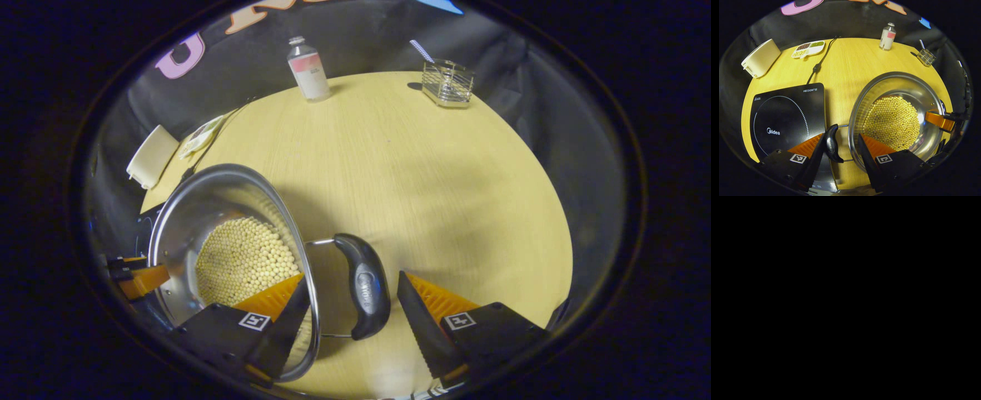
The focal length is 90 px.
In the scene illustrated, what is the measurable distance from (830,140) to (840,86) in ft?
0.58

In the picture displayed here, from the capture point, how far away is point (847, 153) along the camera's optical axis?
0.17m

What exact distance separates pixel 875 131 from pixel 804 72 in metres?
0.31

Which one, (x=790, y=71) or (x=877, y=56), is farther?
(x=877, y=56)

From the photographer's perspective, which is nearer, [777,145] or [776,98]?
[777,145]

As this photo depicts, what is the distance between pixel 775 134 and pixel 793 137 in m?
0.06

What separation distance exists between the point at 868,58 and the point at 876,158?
364 mm

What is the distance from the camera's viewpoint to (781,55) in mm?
338

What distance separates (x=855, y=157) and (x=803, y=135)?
10.7 cm

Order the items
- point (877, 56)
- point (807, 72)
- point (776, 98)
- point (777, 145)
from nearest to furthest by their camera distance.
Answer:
point (777, 145) < point (776, 98) < point (807, 72) < point (877, 56)

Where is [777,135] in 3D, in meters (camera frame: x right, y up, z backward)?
(-0.162, -0.097, -0.127)

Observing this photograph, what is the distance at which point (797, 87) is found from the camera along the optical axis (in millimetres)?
181

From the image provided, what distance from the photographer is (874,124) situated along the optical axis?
0.20 m

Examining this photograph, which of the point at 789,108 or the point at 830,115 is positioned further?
the point at 830,115

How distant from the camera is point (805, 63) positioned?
0.966 ft

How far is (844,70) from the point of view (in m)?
0.28

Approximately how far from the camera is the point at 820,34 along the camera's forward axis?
341 mm

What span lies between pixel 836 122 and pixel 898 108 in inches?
6.69

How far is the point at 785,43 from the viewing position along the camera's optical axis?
1.087 feet

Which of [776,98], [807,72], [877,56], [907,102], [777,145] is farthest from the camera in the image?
[877,56]

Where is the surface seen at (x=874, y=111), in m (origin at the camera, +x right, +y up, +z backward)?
(0.059, -0.038, -0.205)

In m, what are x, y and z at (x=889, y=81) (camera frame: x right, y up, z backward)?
(0.086, 0.040, -0.175)

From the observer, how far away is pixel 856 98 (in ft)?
0.78
